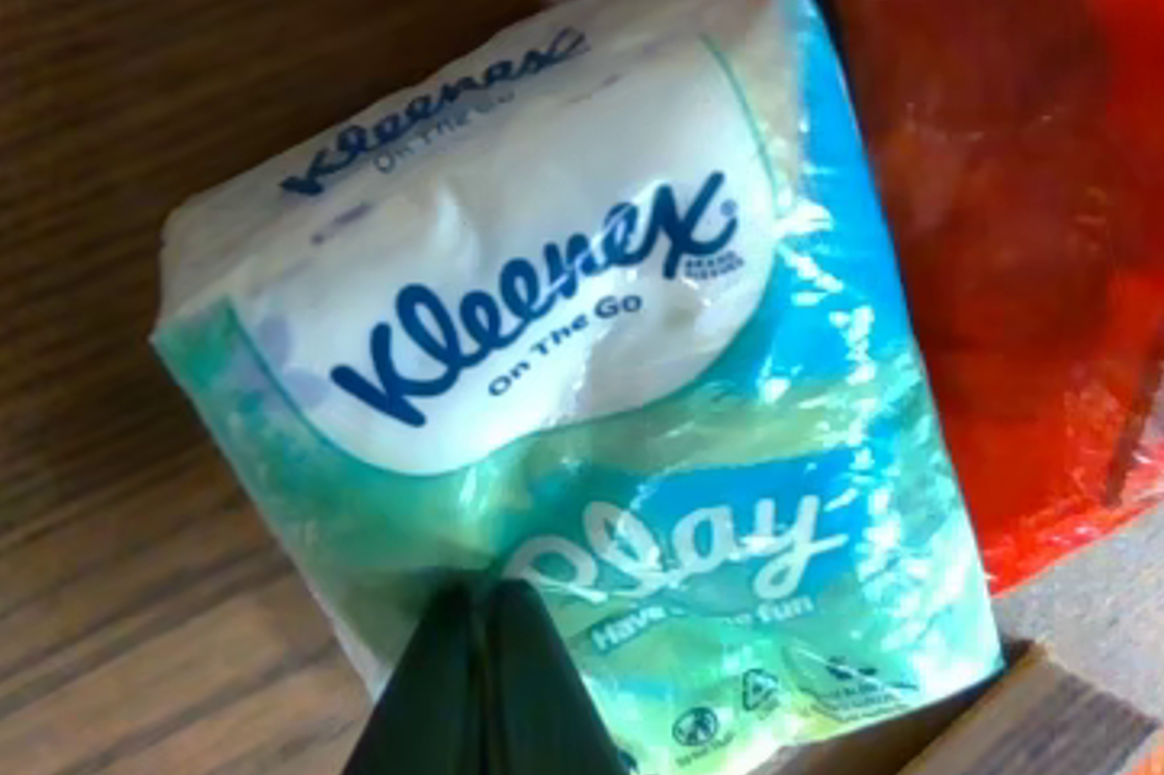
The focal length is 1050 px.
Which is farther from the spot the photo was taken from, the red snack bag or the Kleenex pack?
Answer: The farther one is the red snack bag.
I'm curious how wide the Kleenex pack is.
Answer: Looks like 2.0 in.
